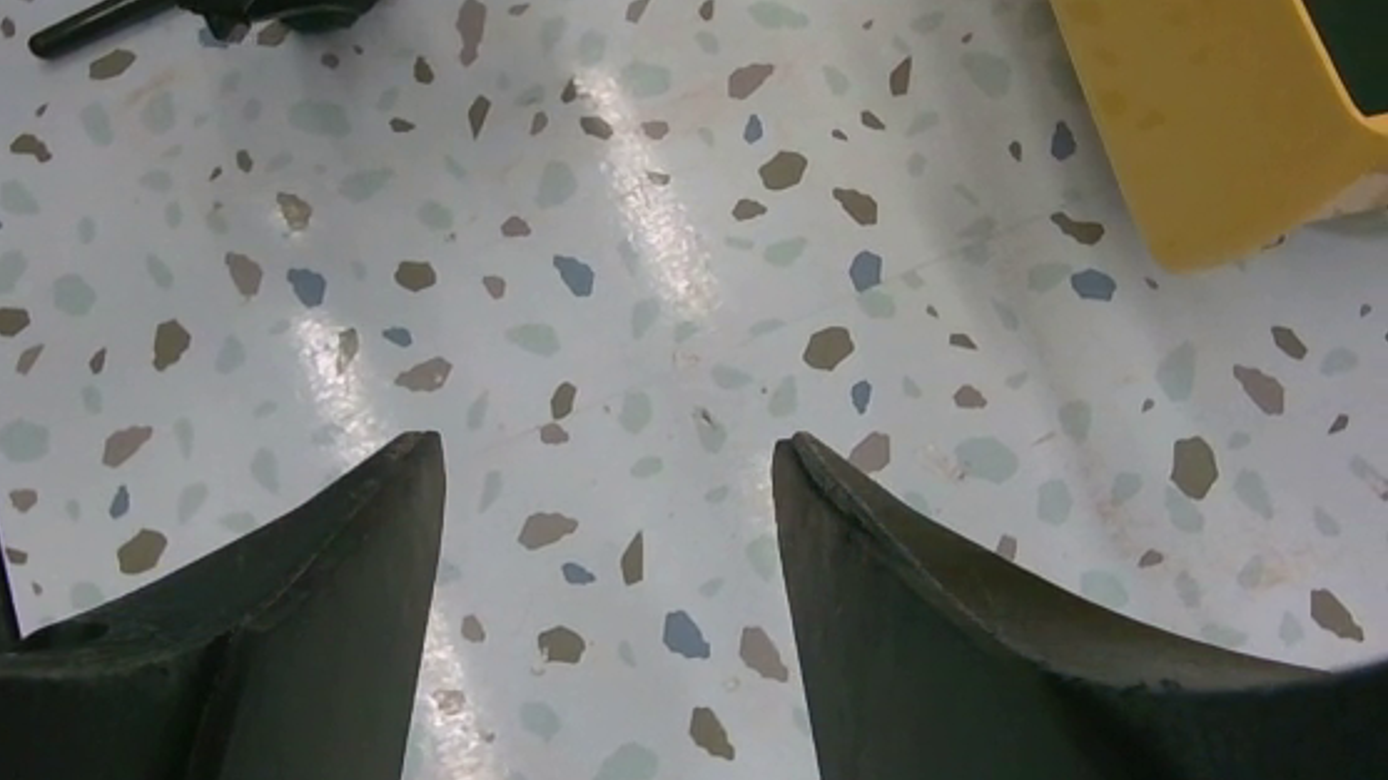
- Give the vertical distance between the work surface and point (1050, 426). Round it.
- 0 centimetres
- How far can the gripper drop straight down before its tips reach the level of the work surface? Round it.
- 20 centimetres
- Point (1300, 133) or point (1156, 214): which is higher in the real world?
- point (1300, 133)
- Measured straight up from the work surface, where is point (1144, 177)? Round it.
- 11 centimetres
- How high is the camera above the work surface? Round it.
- 35 centimetres
